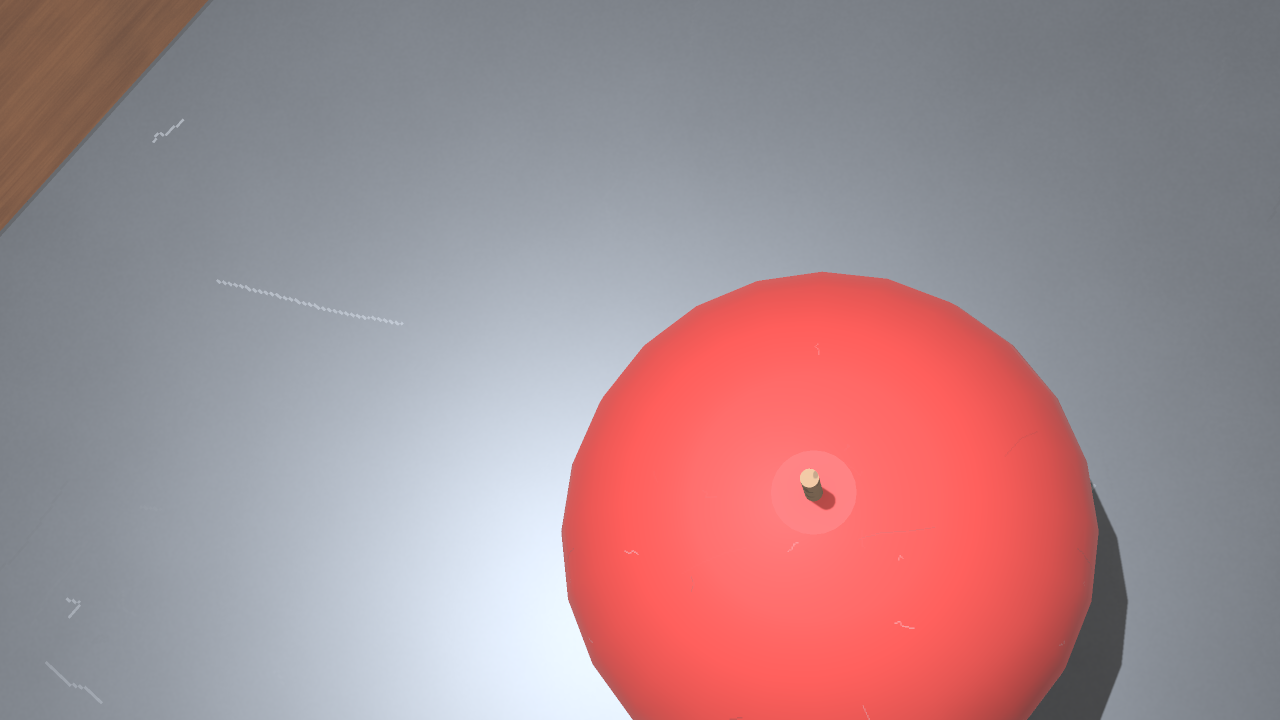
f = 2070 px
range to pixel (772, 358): 291 millimetres
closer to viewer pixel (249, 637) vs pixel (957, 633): pixel (957, 633)
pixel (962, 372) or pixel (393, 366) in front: pixel (962, 372)
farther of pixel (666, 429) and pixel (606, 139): pixel (606, 139)
